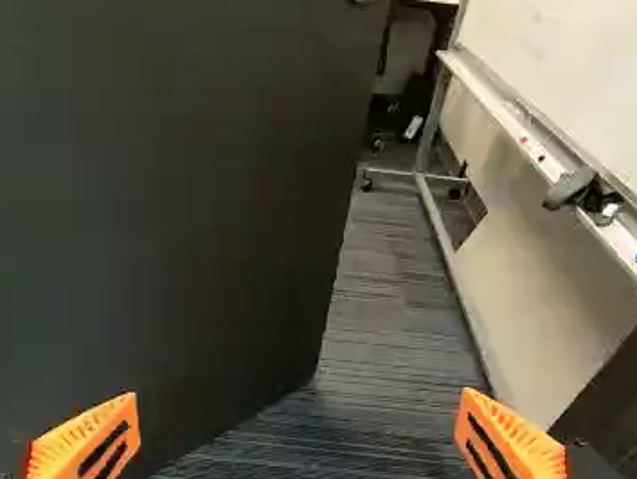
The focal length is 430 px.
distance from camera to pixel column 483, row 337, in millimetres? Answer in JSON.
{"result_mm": 1397}
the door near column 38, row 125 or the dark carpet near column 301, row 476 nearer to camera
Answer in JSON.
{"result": "door"}
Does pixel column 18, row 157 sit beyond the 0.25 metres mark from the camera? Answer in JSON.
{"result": true}
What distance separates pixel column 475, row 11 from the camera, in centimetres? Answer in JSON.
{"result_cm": 184}
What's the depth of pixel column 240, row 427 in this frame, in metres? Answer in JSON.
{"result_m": 1.09}
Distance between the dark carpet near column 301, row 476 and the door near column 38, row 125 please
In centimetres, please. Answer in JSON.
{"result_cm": 93}
